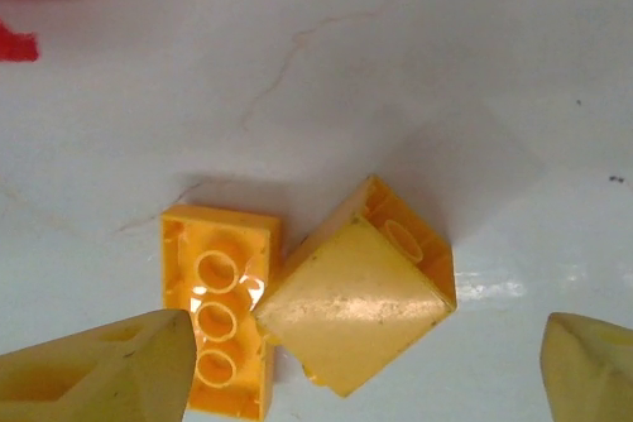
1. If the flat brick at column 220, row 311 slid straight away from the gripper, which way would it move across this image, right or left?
left
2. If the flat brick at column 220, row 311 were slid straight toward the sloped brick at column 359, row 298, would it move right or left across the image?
right
